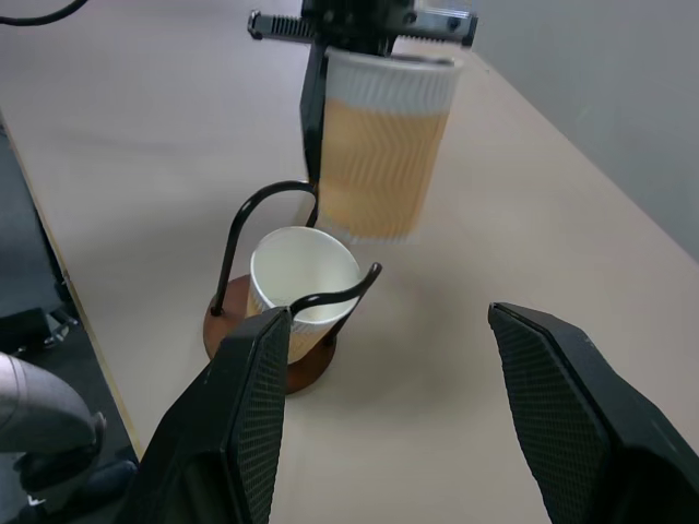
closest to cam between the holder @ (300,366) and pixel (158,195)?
the holder @ (300,366)
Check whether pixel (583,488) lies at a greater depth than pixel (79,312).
no
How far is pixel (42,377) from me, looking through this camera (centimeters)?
roughly 48.9 cm
